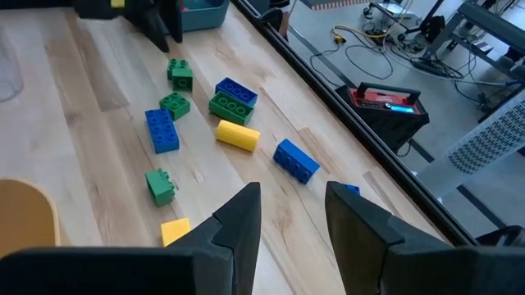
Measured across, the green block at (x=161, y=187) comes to 2.4 cm.
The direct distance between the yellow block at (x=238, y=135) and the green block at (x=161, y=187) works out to 12.9 cm.
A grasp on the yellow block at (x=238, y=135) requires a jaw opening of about 3.1 cm.
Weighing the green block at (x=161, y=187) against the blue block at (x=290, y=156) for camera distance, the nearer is the green block.
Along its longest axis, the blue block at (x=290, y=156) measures 6.2 cm.
